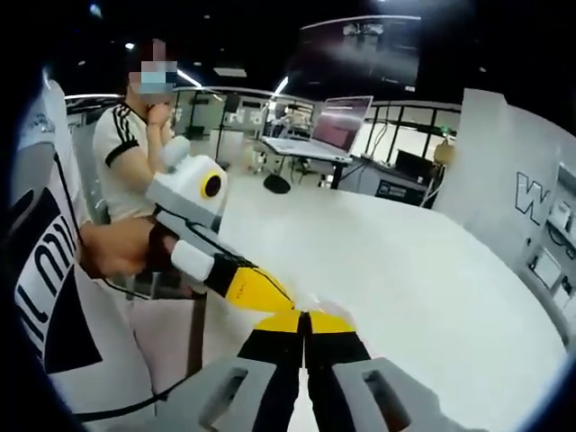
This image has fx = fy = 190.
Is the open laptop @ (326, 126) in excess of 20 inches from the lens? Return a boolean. true
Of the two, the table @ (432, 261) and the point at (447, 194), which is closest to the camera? the table @ (432, 261)
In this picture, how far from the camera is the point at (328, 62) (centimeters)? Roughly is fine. approximately 55 centimeters
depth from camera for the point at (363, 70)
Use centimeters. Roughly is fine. approximately 48 centimeters
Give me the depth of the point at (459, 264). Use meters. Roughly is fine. approximately 0.40 meters
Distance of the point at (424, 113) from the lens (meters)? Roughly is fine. approximately 2.90 meters
